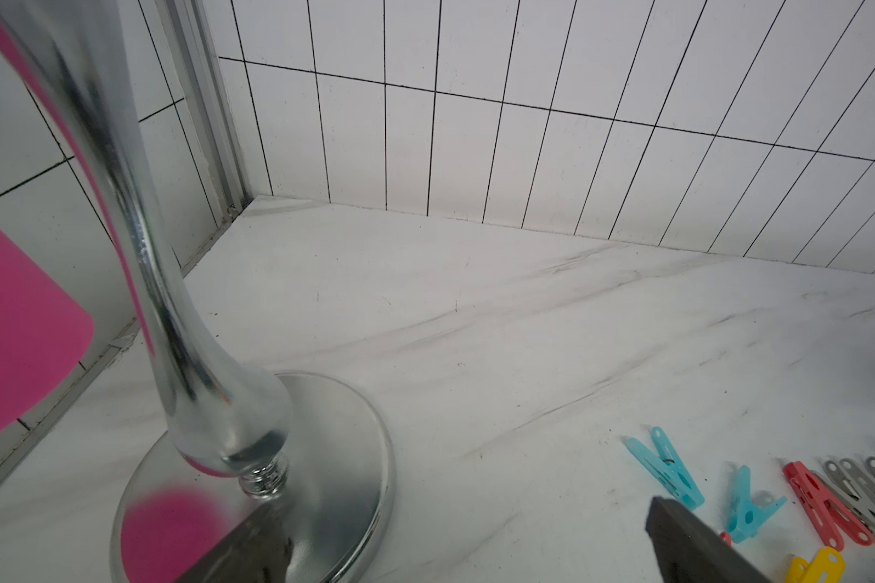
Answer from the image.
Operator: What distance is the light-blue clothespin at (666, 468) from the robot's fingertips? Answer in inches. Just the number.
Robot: 9.2
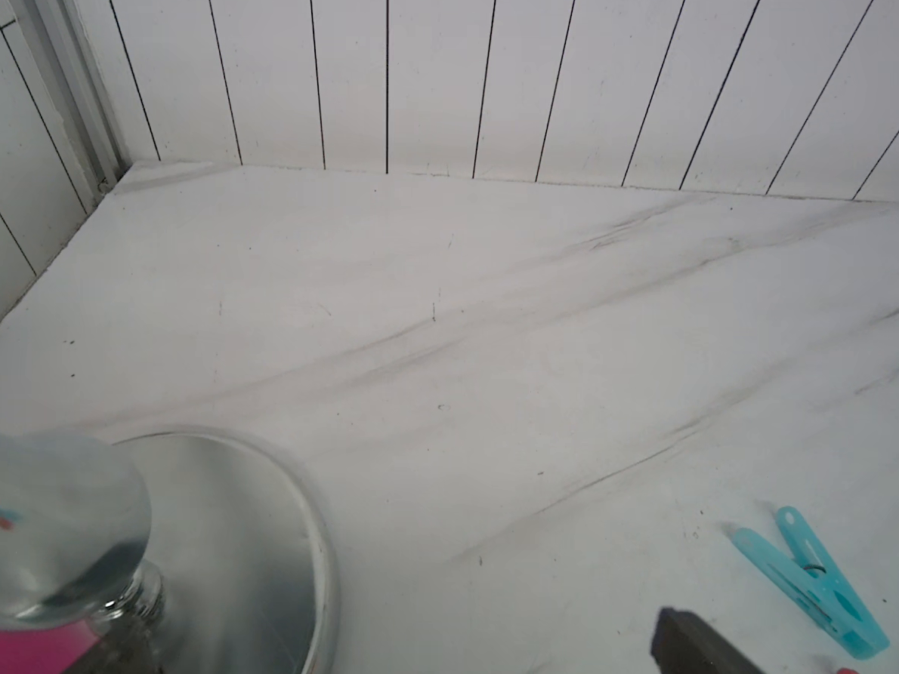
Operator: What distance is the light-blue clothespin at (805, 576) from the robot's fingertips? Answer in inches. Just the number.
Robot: 8.0
